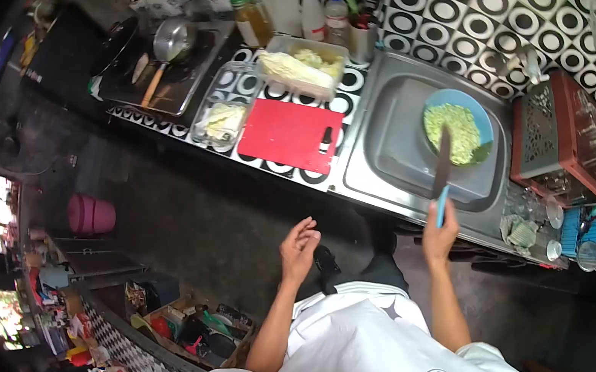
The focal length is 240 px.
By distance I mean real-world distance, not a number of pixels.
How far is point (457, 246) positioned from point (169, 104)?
3.567 ft

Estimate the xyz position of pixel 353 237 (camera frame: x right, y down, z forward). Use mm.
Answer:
(316, 297, 1304)

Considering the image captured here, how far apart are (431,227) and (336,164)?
312 mm

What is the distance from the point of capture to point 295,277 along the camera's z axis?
434 millimetres

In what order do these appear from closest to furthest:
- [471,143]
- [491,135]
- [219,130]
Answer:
[491,135] < [471,143] < [219,130]

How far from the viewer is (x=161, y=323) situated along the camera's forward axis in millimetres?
986

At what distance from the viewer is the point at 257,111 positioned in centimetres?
68.9

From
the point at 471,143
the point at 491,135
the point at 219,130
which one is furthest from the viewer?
the point at 219,130

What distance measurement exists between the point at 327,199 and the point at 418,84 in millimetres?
801

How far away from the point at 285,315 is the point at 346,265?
1.027 m

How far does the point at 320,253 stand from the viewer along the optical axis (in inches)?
52.56

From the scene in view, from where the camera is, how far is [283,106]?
675mm

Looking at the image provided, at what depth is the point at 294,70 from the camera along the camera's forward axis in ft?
1.830

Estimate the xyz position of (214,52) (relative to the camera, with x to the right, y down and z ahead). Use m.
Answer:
(-0.280, -0.419, 0.627)

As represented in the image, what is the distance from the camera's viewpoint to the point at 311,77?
1.858ft

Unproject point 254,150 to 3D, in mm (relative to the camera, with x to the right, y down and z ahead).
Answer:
(-128, -103, 669)

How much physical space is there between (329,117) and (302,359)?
1.930 ft

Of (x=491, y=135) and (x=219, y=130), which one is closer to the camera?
(x=491, y=135)

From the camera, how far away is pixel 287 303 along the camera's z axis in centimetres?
41.8

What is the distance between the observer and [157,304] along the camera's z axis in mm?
1172

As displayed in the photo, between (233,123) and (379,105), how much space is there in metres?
0.438
